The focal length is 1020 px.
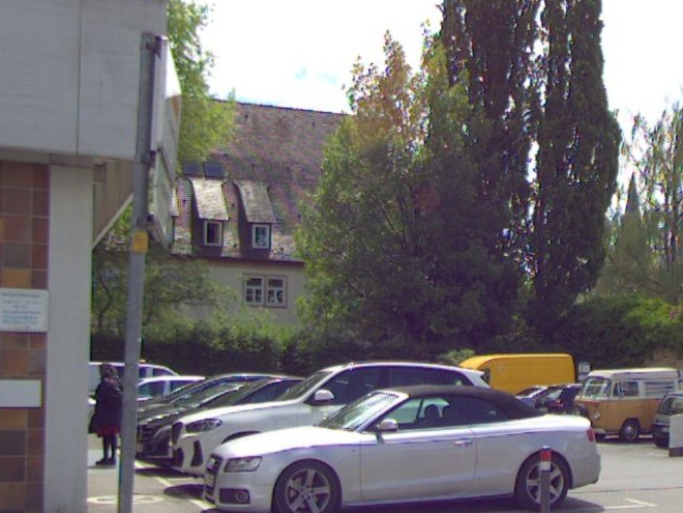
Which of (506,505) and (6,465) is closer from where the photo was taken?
(6,465)

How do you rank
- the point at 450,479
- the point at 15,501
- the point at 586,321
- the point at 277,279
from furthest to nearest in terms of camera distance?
the point at 277,279 > the point at 586,321 > the point at 450,479 > the point at 15,501

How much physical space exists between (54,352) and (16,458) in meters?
1.04

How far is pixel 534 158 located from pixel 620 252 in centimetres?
2202

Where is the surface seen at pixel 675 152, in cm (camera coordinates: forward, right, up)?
(6500, 2156, 640)

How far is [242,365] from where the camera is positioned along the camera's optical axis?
1660 inches

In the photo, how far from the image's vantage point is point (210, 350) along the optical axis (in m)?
41.8

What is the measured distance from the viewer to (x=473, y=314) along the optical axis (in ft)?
150

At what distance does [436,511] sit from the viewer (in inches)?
418

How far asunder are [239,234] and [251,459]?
54.2 m

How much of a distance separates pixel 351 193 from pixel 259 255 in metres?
16.5

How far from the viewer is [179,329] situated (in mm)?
41109

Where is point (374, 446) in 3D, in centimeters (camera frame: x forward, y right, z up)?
(1062, 36, -192)

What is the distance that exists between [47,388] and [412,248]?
124 feet

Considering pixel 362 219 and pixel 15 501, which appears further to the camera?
pixel 362 219

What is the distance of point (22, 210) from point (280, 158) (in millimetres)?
59465

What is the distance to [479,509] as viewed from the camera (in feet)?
34.9

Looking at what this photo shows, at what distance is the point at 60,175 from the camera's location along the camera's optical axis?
34.2ft

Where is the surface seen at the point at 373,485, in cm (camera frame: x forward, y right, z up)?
(1055, 34, -231)

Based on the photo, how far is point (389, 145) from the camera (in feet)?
141

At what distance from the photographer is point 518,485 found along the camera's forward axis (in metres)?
11.1

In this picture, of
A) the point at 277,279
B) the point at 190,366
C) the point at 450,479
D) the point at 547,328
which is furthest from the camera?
the point at 277,279

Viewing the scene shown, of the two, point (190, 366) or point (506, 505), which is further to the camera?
point (190, 366)
